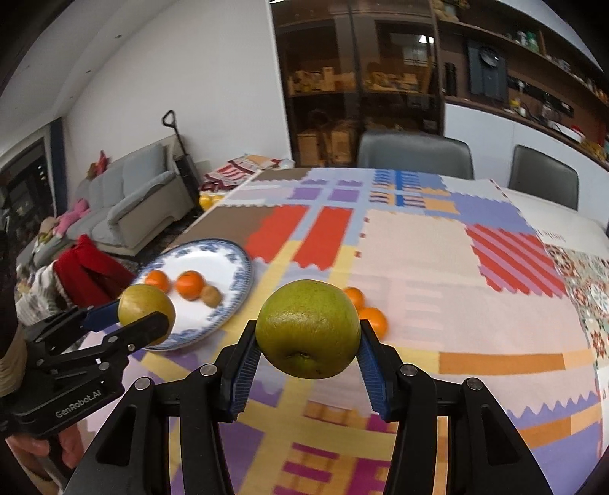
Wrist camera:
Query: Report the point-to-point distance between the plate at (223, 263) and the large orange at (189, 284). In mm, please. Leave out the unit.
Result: 73
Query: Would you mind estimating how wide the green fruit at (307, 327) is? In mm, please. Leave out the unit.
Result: 44
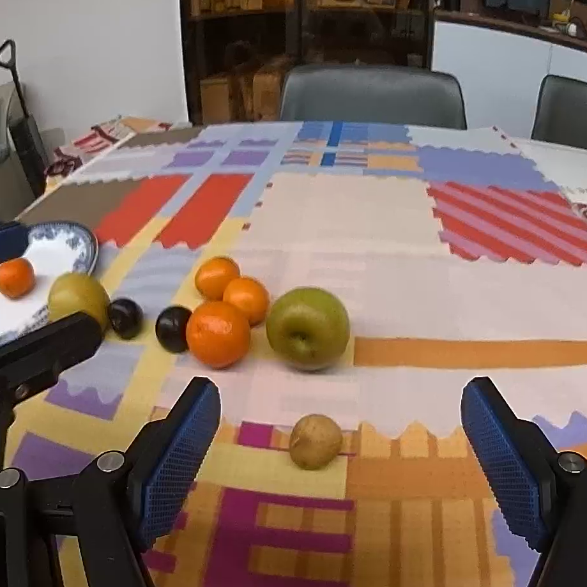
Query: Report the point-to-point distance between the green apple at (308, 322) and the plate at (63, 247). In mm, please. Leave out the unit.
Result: 294
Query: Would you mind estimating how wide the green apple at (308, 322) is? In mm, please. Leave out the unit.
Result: 47
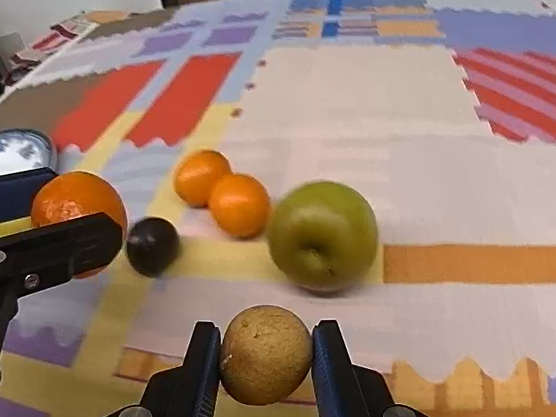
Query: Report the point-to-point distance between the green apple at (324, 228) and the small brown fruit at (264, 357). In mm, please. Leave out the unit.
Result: 78
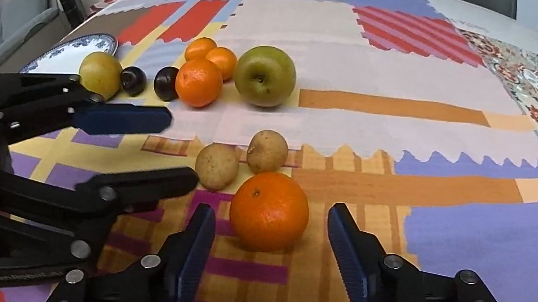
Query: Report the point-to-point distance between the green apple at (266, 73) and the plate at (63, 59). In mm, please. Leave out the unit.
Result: 346
